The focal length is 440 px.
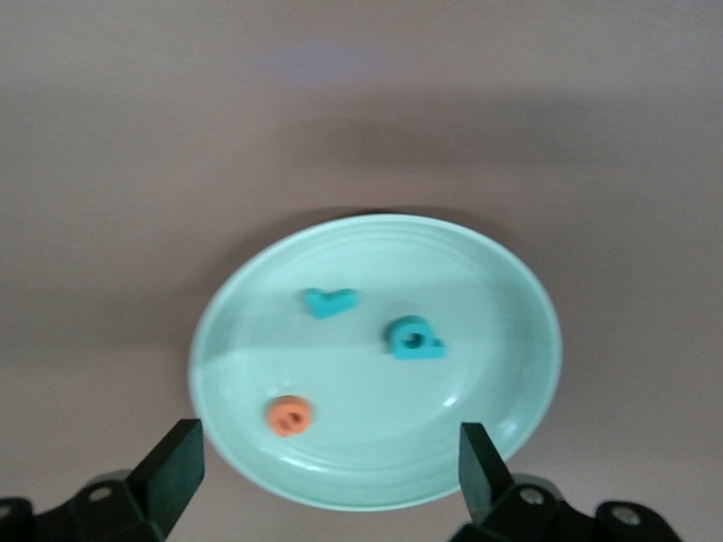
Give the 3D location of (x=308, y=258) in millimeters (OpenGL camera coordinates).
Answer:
(-28, 7, -220)

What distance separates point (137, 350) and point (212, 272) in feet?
0.23

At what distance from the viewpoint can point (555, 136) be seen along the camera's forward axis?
21.3 cm

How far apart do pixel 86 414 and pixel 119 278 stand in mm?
100

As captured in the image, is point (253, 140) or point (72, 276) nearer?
point (253, 140)

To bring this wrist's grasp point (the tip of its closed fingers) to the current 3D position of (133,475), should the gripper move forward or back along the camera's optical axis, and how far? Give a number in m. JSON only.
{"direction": "back", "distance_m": 0.050}

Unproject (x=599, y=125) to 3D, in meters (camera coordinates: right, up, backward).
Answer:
(0.115, 0.072, -0.213)

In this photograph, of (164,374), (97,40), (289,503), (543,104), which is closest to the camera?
(97,40)

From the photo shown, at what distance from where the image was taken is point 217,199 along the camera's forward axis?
215mm

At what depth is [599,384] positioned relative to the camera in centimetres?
28.2

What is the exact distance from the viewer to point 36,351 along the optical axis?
0.24 metres

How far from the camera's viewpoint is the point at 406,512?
0.32 meters

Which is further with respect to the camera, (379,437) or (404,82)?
(379,437)

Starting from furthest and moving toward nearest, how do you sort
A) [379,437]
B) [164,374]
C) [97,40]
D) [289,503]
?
[289,503]
[379,437]
[164,374]
[97,40]

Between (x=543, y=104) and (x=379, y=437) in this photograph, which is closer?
(x=543, y=104)

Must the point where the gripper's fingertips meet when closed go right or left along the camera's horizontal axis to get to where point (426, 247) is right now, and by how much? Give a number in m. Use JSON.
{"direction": "right", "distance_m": 0.042}

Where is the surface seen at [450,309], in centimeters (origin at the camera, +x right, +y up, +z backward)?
(4.8, -2.1, -24.4)

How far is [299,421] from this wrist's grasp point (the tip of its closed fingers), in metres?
0.11

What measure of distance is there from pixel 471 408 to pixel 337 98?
19.7 centimetres

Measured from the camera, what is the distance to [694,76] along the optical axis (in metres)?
0.21

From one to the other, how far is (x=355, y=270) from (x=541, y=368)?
0.12 metres

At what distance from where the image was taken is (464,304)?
242mm

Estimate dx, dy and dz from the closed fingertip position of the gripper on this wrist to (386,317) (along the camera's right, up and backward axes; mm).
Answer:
(23, 35, -81)

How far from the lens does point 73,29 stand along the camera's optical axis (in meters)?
0.18

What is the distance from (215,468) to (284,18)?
0.27 m

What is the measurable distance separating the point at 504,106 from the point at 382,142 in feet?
0.20

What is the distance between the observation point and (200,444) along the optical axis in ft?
0.49
